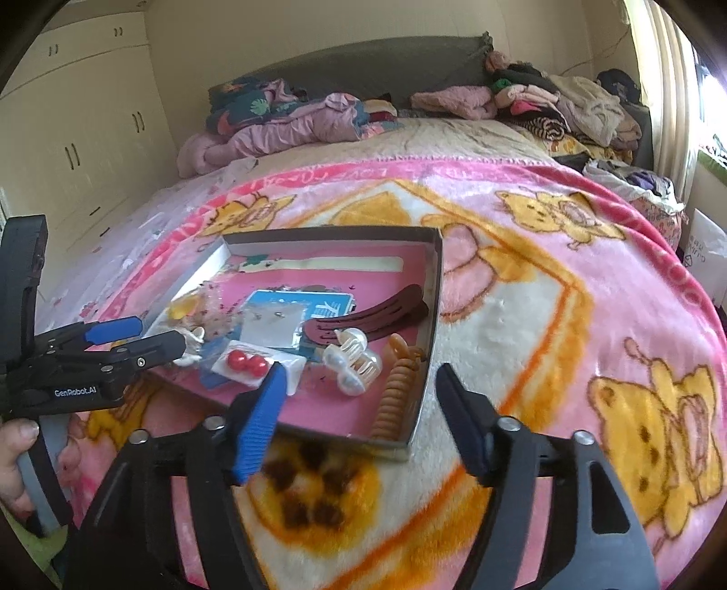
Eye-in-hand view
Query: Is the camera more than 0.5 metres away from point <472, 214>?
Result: no
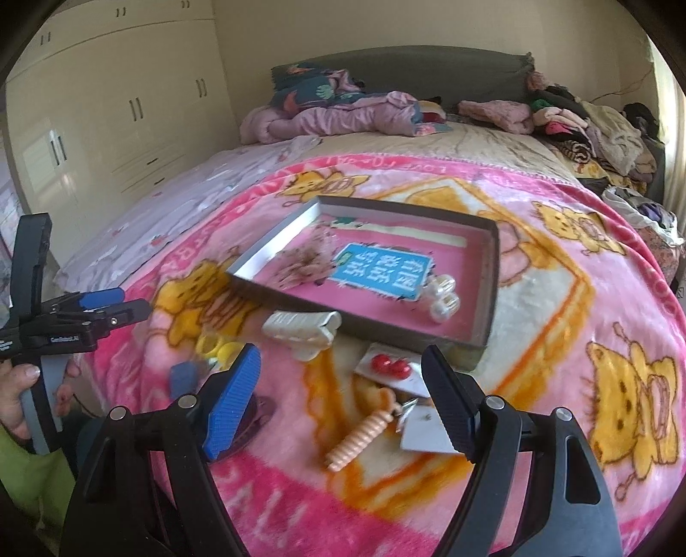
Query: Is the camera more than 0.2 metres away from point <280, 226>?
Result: yes
